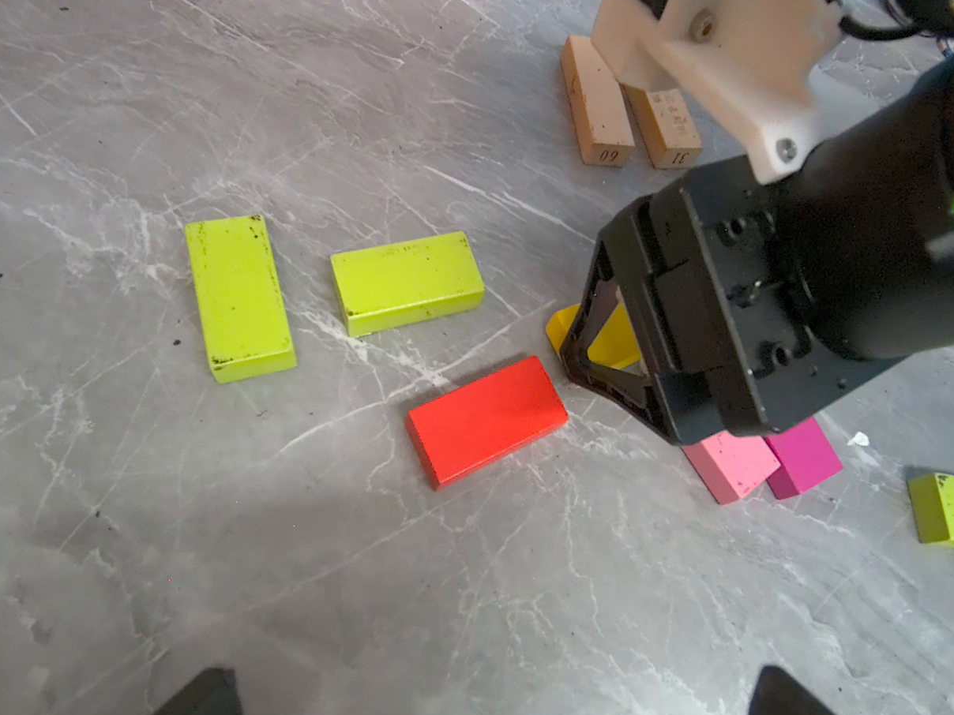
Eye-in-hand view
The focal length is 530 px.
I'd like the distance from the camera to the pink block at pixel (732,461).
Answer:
23.0 centimeters, roughly.
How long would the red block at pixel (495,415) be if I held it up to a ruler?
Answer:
Estimated 6.2 centimeters.
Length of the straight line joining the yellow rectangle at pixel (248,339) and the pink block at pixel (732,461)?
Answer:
20.3 centimeters
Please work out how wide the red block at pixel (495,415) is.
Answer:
Looks like 3.0 centimeters.
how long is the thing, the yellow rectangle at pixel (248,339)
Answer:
Best guess, 6.3 centimeters.
